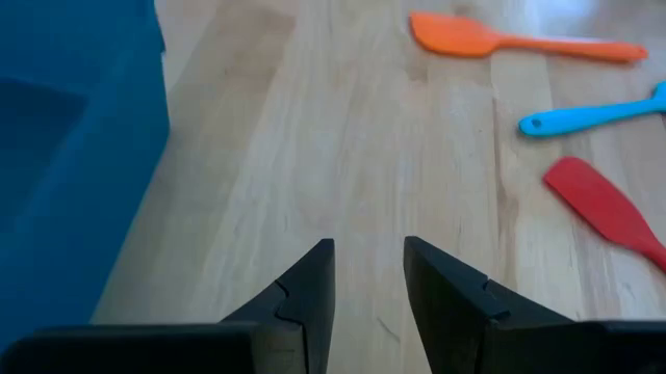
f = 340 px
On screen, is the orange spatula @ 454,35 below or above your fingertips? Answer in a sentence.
In the photo, the orange spatula @ 454,35 is above the fingertips.

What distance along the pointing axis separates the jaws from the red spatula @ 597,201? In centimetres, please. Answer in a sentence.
The axial distance from the jaws to the red spatula @ 597,201 is 9.0 centimetres.

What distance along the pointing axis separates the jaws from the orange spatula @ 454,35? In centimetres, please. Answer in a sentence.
The axial distance from the jaws to the orange spatula @ 454,35 is 16.8 centimetres.

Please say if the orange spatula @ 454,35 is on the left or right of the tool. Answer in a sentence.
Relative to the end effector, the orange spatula @ 454,35 falls on the right.

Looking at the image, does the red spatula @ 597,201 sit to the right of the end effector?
Yes.

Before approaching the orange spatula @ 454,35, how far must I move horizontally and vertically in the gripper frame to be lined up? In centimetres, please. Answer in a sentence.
In the gripper's own frame, pointing the fingers straight at the orange spatula @ 454,35 calls for a shift of 7.5 centimetres right and 7.8 centimetres up.

